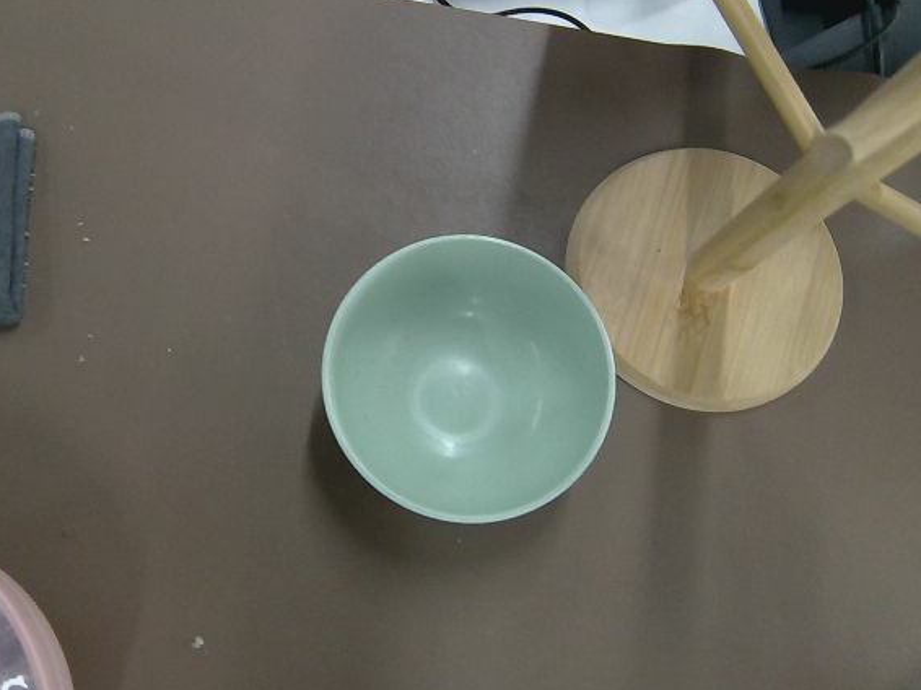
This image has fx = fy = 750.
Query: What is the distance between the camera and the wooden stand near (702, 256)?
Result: The depth is 39 centimetres.
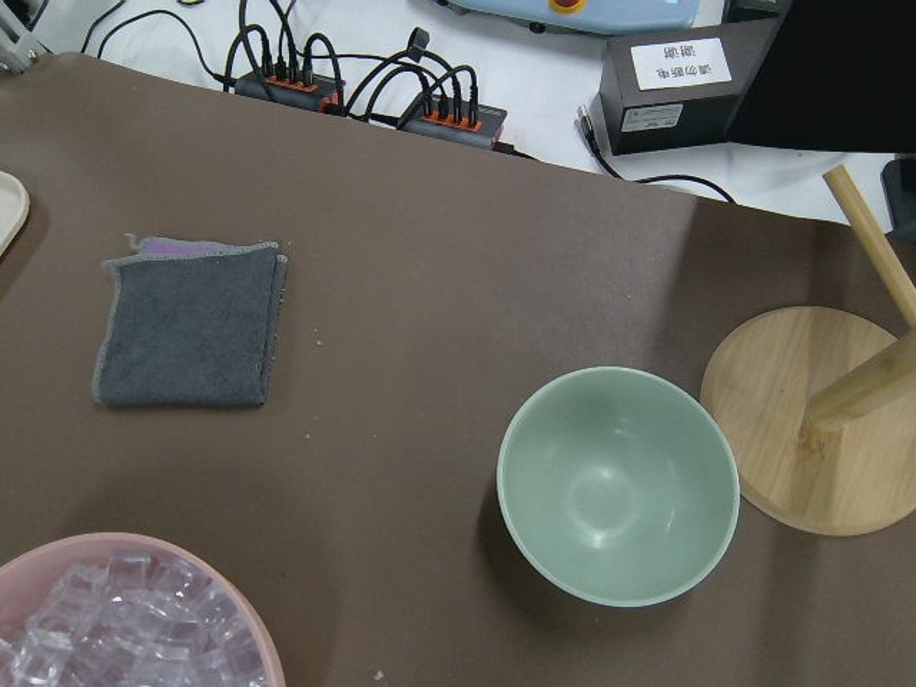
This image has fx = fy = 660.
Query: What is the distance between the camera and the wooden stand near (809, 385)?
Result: The depth is 43 centimetres.
